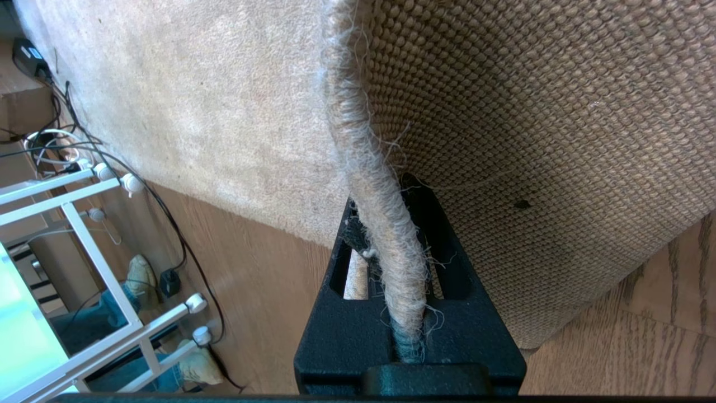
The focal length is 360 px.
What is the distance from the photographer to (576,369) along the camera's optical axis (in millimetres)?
313

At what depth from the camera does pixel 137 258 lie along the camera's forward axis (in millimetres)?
1275

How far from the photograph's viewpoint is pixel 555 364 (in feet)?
1.074

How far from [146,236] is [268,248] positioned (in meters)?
0.752

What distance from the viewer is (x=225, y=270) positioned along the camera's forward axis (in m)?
0.754

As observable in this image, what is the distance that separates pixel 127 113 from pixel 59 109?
65.1 cm

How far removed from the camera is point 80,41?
0.764m

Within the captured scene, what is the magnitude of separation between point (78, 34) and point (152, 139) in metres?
0.307

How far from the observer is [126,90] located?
2.290ft

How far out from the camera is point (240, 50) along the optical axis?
0.405 m

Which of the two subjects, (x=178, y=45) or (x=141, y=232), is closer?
(x=178, y=45)

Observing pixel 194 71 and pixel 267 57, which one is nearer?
pixel 267 57

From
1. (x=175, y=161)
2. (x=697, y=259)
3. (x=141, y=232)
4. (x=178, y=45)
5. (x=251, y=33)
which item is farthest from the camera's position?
(x=141, y=232)

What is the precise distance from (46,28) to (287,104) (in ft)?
3.115

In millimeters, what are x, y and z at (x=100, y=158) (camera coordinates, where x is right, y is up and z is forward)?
(-760, 153, 1041)

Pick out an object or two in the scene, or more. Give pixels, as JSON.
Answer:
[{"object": "white metal rack", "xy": [101, 252]}]

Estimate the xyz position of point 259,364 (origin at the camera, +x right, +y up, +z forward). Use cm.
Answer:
(-24.1, -37.0, 86.3)

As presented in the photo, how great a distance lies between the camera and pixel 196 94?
1.693 feet
